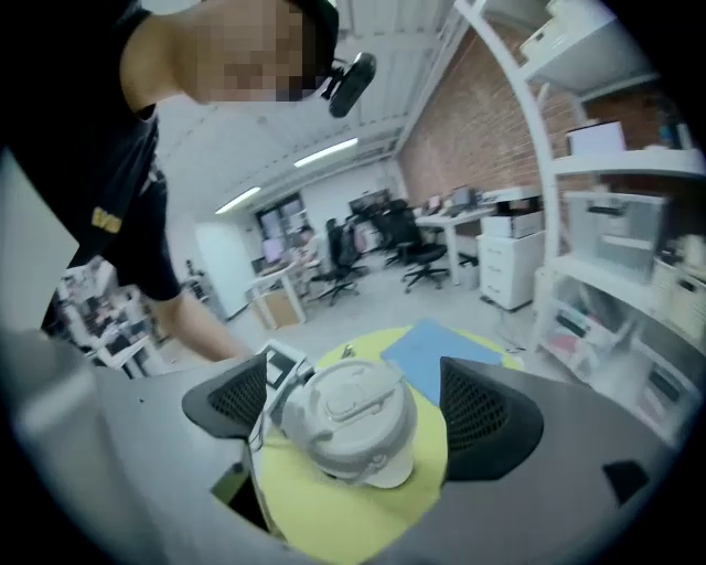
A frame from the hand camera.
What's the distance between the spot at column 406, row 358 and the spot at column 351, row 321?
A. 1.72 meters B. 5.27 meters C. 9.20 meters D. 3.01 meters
A. 1.72 meters
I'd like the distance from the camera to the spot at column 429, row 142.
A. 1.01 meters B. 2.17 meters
B. 2.17 meters
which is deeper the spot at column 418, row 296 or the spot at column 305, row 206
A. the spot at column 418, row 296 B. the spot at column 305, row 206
B. the spot at column 305, row 206
